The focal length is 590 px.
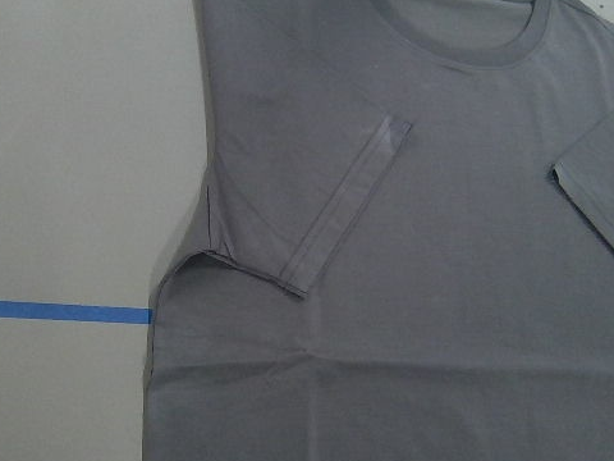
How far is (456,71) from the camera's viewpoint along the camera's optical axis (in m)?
0.518

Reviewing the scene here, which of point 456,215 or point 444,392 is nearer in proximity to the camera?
point 444,392

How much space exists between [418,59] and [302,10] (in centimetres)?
10.5

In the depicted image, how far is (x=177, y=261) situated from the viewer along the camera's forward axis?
0.389 m

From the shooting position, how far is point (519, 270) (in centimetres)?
47.0

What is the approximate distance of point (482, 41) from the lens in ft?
1.764

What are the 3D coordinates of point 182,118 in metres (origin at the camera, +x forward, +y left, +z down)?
(0.429, 0.090, -0.081)

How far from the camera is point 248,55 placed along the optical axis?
1.512 feet

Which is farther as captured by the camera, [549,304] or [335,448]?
[549,304]

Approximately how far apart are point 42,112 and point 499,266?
1.151 ft

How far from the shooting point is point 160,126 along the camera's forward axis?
422mm

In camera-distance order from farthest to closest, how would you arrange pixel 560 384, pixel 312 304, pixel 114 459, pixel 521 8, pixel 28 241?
pixel 521 8 > pixel 560 384 > pixel 312 304 > pixel 28 241 > pixel 114 459

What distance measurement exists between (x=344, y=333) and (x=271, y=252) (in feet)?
0.247

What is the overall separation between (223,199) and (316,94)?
0.119 metres

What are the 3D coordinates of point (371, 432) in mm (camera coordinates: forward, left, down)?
(394, -43, 134)

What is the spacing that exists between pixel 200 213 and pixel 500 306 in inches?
9.21

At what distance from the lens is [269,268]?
0.409m

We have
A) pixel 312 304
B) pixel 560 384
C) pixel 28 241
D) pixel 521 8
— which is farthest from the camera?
pixel 521 8

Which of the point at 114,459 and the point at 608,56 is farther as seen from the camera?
the point at 608,56

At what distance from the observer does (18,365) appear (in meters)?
0.343

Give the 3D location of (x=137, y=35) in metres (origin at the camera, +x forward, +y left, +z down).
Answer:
(0.439, 0.125, -0.144)

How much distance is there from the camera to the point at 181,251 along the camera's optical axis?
0.396m

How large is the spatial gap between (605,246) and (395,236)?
186mm
